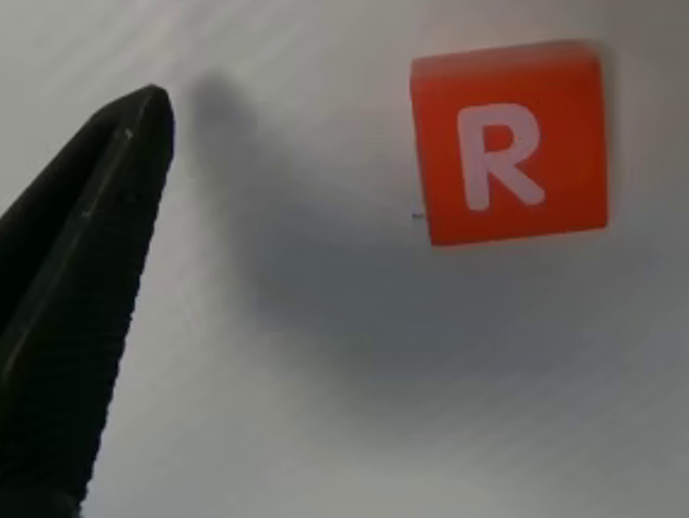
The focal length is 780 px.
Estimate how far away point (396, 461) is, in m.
0.162
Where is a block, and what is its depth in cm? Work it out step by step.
Location: (511, 99)
Edge pixels: (417, 153), (606, 132)
Apparent size = √((606 − 417)² + (153 − 132)²) = 190 px
Physical size ≈ 3.0 cm
Distance from the camera = focal length × physical size ÷ apparent size = 780 × 3.0 ÷ 190 = 12.3 cm
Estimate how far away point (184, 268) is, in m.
0.149
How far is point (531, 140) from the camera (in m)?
0.122
